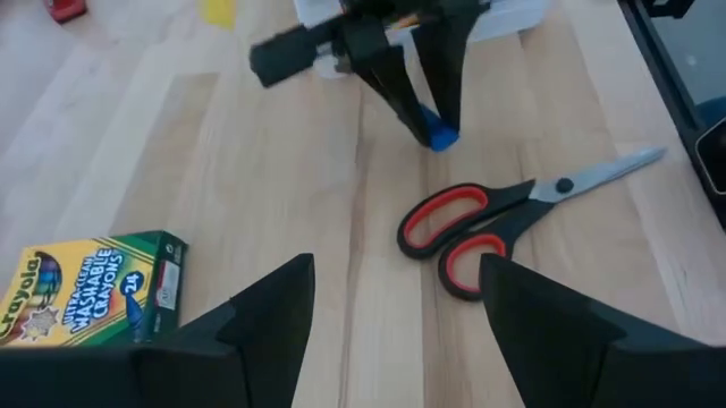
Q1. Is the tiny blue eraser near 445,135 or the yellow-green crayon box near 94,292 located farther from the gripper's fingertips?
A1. The yellow-green crayon box

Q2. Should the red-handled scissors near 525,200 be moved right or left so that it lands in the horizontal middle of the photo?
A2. Left

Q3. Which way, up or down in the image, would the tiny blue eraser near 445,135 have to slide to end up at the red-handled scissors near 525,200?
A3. Down

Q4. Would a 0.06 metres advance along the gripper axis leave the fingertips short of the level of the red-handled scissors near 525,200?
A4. Yes

